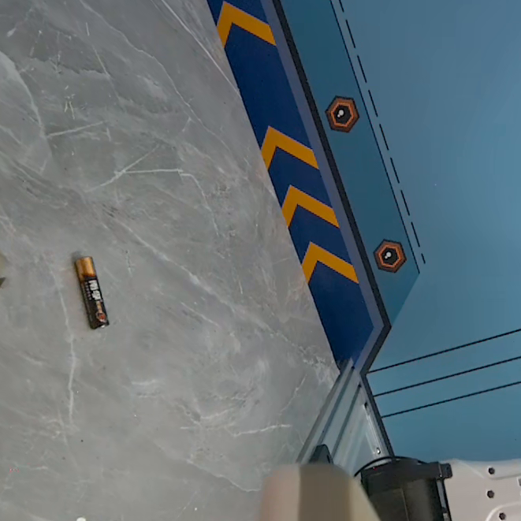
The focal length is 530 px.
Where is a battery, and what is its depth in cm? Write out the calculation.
Position in the image: (83, 262)
Opposite edges: (82, 257), (100, 327)
Span in pixels = sqrt((100 - 82)^2 + (327 - 257)^2) = 72 px
True span ≈ 4.3 cm
Depth = focal length * true span / span in pixels = 530 * 4.3 / 72 = 31.7 cm
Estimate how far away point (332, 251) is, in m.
0.779
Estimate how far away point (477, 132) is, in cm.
69.8
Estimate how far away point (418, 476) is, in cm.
46.2
